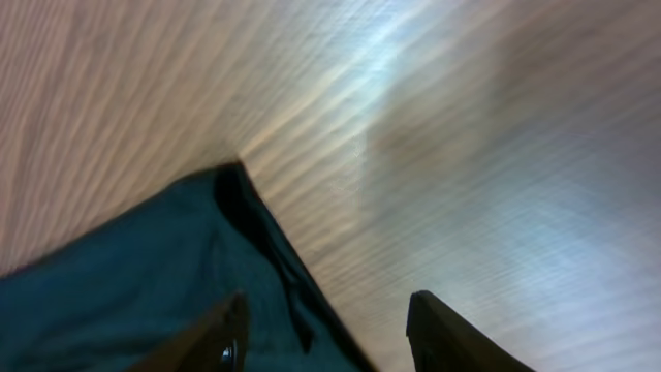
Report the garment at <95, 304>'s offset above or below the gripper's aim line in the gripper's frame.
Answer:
down: 14.6 cm
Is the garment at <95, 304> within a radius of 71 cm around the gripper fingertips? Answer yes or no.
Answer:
yes
